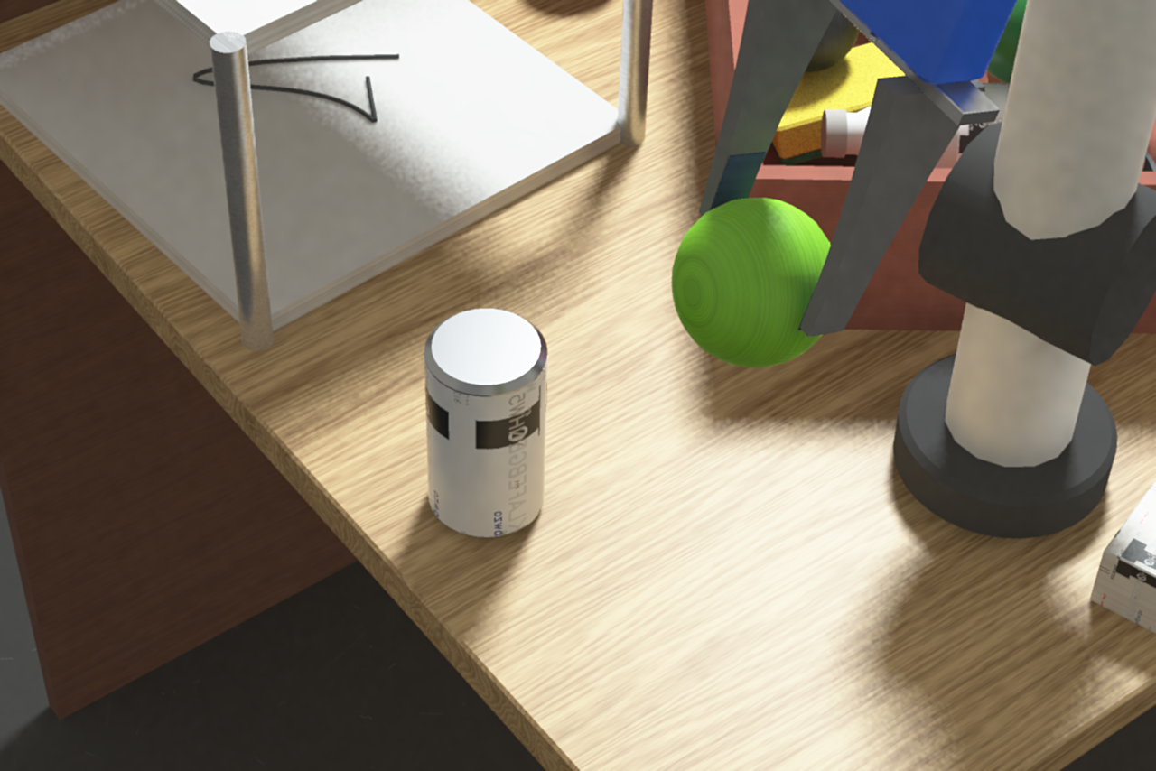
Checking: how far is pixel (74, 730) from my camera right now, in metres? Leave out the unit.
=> 2.14
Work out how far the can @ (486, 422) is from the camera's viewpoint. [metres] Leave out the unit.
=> 1.24
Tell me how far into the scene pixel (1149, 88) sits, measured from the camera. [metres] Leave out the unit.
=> 1.13
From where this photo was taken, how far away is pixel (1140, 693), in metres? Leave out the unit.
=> 1.25
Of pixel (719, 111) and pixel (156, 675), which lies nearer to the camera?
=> pixel (719, 111)
